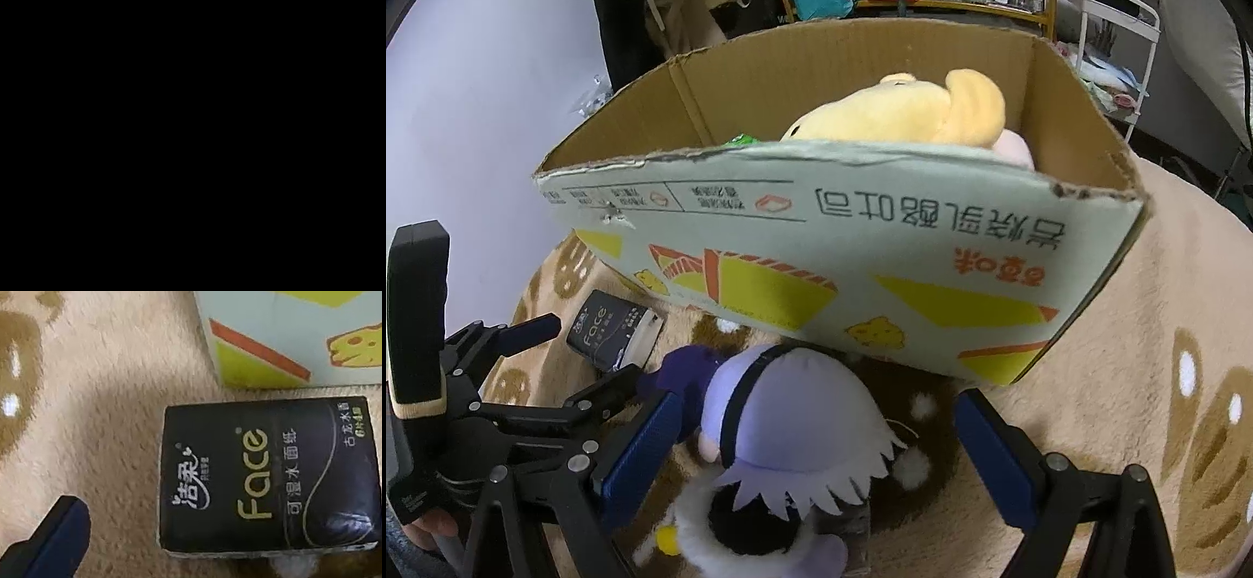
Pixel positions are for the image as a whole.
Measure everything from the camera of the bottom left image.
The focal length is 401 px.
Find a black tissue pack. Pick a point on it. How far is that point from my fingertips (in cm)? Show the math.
Where the fingertips would meet: at (239, 494), depth ~ 13.1 cm
Black tissue pack: at (270, 478), depth ~ 10.8 cm
Forward = object depth - fingertip depth = 10.8 - 13.1 = -2.3 cm
Right of the fingertips ~ 0.9 cm
Down from the fingertips ~ -1.0 cm
Distance = sqrt(forward**2 + right**2 + down**2) = sqrt((-2.3)**2 + 0.9**2 + (-1.0)**2) = 2.7 cm
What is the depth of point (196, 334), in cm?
16.5
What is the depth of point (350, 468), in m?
0.108
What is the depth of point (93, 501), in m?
0.140
